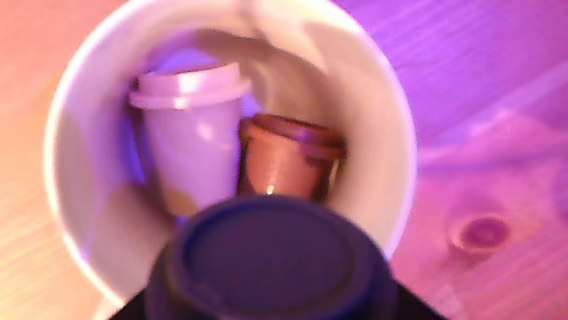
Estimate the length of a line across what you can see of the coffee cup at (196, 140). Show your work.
Physical span ≈ 3.1 cm
Edge pixels: (140, 146), (237, 137)
Apparent span = √((237 − 140)² + (146 − 137)²) = 97 px
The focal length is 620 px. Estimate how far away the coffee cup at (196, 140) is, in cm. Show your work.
Depth = focal length × physical span / apparent span = 620 × 3.1 / 97 = 19.8 cm
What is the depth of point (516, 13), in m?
0.22
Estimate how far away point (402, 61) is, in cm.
21.5
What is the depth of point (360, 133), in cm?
16.7
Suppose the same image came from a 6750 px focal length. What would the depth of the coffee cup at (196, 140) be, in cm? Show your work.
Depth = focal length × physical span / apparent span = 6750 × 3.1 / 97 = 215.7 cm
